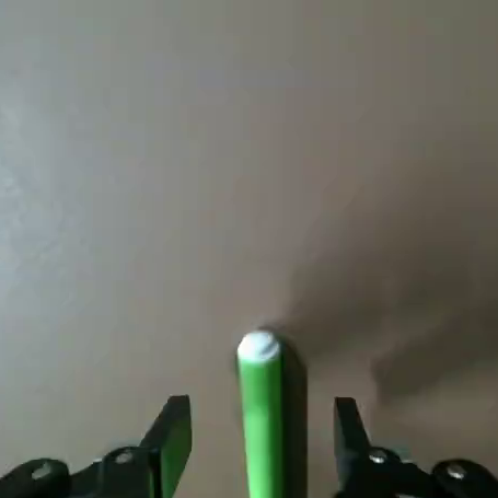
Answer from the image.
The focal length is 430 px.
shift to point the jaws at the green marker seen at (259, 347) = left: 0.1 cm / up: 2.5 cm
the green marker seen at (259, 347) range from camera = 15.4 cm
